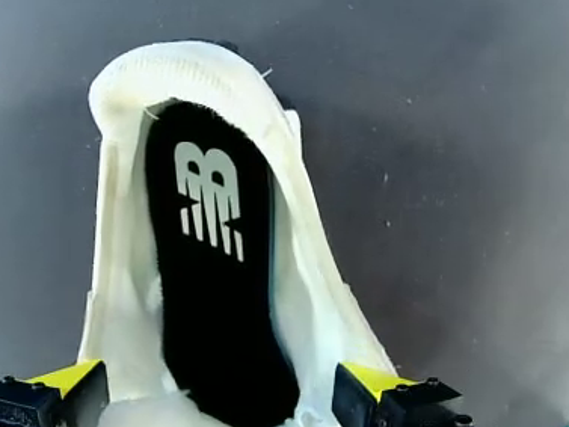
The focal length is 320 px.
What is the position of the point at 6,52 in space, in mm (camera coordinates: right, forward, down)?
(-211, 160, -143)

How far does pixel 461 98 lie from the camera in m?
0.19

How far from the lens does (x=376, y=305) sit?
203mm

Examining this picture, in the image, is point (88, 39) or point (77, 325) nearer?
point (88, 39)

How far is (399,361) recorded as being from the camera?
0.21m

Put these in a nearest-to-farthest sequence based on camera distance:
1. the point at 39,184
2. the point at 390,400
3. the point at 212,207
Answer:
the point at 390,400 → the point at 212,207 → the point at 39,184

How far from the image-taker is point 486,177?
7.88 inches

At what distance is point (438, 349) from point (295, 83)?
0.703 ft

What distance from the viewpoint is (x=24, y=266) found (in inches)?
7.13

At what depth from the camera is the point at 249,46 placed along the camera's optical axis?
0.587 feet

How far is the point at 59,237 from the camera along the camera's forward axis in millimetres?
182

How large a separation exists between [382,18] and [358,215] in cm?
13.6

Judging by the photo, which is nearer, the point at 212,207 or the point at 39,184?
the point at 212,207

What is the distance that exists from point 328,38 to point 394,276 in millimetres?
159

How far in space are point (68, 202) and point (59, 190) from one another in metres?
0.01

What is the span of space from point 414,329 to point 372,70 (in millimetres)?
177

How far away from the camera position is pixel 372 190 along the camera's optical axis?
7.66 inches

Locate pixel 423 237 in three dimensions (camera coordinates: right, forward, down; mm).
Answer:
(94, 201, 14)

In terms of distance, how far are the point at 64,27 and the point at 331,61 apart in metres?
0.19

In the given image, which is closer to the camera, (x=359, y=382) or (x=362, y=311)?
(x=359, y=382)

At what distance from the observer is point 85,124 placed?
17.5cm

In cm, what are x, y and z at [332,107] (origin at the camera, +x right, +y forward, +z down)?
(3.1, 18.7, -6.4)

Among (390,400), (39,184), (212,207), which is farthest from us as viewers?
(39,184)
